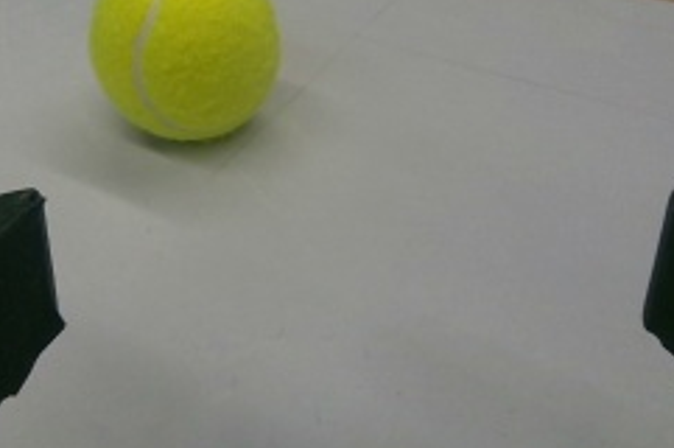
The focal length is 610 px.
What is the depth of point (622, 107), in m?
0.268
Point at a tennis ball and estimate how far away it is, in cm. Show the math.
Pixel: (183, 32)
Edge pixels: (90, 42), (278, 42)
Span in the image = 278 - 90 = 188 px
True span ~ 6.1 cm
Distance from the camera = focal length * true span / span in the image = 610 * 6.1 / 188 = 19.8 cm
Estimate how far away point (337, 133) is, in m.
0.238
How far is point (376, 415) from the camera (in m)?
0.147
